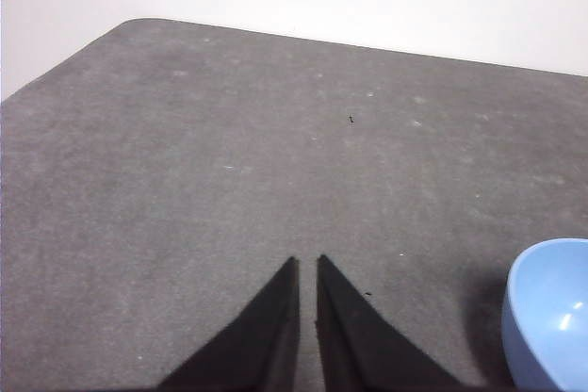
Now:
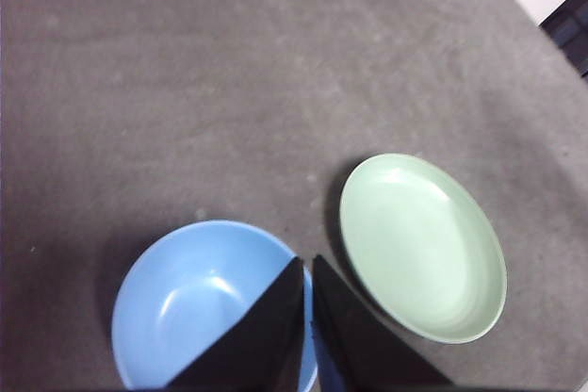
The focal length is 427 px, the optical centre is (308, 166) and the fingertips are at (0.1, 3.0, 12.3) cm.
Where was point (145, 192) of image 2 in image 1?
[503, 242]
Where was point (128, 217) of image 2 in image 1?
[488, 257]
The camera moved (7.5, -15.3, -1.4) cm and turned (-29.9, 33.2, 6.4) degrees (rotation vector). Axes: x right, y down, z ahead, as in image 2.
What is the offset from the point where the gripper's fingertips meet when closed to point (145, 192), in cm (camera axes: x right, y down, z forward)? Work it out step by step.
In image 1: (503, 242)
Lens distortion: small
Without the rotation = (503, 242) rotated by (29.9, -33.2, -6.4) degrees = (235, 1)
Parallax in y = 1 - 192 = -191 px
Pixels from centre = 1 - 166 = -165 px
Depth = (focal length × move down - pixels from centre × move ahead) / parallax = (427 × (-15.3) - (-165) × (-1.4)) / (-191) = (-6533.1 - 231) / (-191) = -6764.1 / (-191) = 35.4 cm
Right of the camera = (x - centre x) × depth / focal length = (145 - 308) × 35.4 / 427 = -13.5 cm
Down from the camera = (y - centre y) × depth / focal length = (192 - 166) × 35.4 / 427 = 2.2 cm
From the fingertips = (right, down, depth) - fingertips = (-13.5, 2.2, 35.4) - (0.1, 3.0, 12.3) = (-13.6, -0.8, 23.1) cm
Would closing now pinch that exact spot? no
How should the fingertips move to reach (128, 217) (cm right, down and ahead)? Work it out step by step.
In image 1: (488, 257)
Lens distortion: small
Without the rotation = (488, 257) rotated by (29.9, -33.2, -6.4) degrees = (222, 17)
Parallax in y = 17 - 217 = -200 px
Pixels from centre = 17 - 166 = -149 px
Depth = (focal length × move down - pixels from centre × move ahead) / parallax = (427 × (-15.3) - (-149) × (-1.4)) / (-200) = (-6533.1 - 208.6) / (-200) = -6741.7 / (-200) = 33.7 cm
Right of the camera = (x - centre x) × depth / focal length = (128 - 308) × 33.7 / 427 = -14.2 cm
Down from the camera = (y - centre y) × depth / focal length = (217 - 166) × 33.7 / 427 = 4.0 cm
From the fingertips = (right, down, depth) - fingertips = (-14.2, 4.0, 33.7) - (0.1, 3.0, 12.3) = (-14.3, 1.0, 21.4) cm
Would closing now pinch that exact spot? no
